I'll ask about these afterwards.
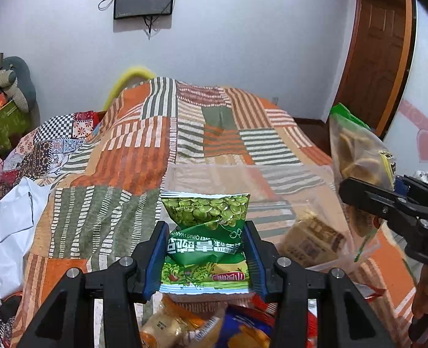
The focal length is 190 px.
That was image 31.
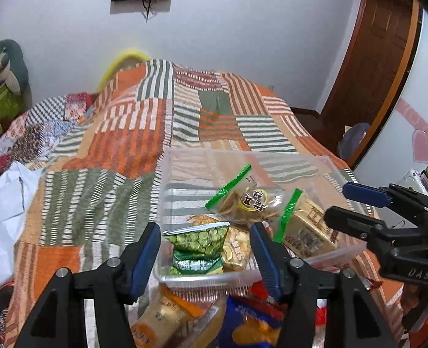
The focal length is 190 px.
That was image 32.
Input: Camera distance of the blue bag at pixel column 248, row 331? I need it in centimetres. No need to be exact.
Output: roughly 9 cm
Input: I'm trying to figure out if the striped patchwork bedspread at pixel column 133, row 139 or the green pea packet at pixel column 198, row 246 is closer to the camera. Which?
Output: the green pea packet
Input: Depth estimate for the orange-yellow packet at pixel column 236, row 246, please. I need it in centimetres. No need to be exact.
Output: roughly 19 cm
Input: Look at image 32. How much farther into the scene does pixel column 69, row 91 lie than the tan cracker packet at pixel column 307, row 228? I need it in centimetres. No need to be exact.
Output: roughly 84 cm
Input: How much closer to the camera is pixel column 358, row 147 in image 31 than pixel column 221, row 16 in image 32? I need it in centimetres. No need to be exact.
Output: 94 cm
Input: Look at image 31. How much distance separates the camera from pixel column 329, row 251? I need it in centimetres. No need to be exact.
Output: roughly 17 cm
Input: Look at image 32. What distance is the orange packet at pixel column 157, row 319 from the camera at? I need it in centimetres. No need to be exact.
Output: roughly 13 cm
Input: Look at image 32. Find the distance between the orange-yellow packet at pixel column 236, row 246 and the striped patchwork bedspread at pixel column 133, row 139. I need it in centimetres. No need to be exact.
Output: roughly 30 cm
